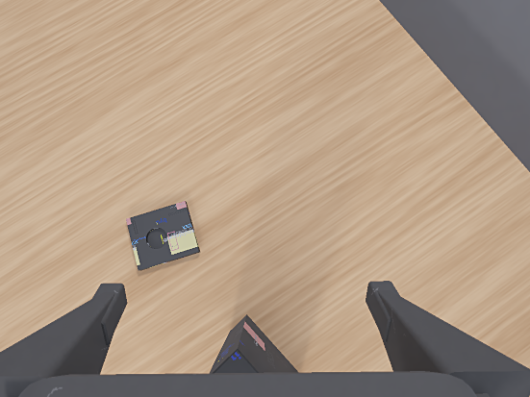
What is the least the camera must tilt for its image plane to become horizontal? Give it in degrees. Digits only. 12
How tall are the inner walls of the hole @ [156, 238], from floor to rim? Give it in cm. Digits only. 0.5
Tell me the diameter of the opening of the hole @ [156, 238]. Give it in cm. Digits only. 2.3
